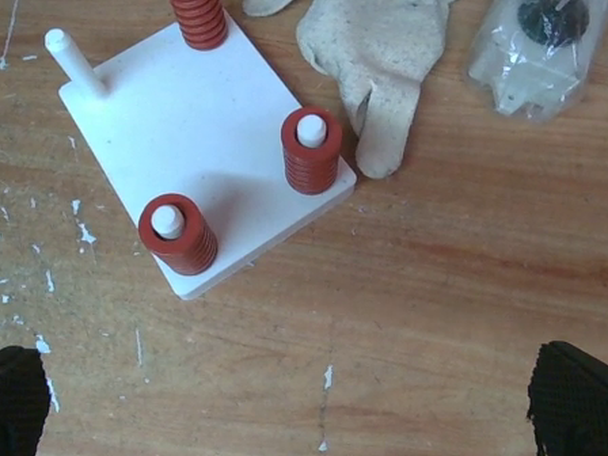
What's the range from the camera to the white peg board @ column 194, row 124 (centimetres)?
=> Somewhere near 31.3 centimetres.
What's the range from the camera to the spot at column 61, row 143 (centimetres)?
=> Somewhere near 32.7 centimetres.
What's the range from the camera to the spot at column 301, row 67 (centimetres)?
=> Somewhere near 34.0 centimetres.
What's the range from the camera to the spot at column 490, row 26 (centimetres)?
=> Somewhere near 30.4 centimetres.
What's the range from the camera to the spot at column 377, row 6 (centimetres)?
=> Somewhere near 32.7 centimetres.
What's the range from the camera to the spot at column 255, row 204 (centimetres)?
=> Somewhere near 29.8 centimetres.
